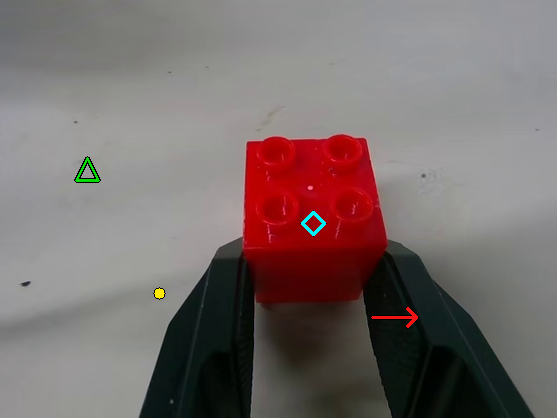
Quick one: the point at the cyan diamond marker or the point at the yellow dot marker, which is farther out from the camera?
The point at the yellow dot marker.

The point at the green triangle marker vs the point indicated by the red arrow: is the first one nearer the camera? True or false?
False.

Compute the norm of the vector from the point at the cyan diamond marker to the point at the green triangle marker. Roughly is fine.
10 cm.

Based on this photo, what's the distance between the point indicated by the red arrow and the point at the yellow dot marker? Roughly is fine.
7 cm.

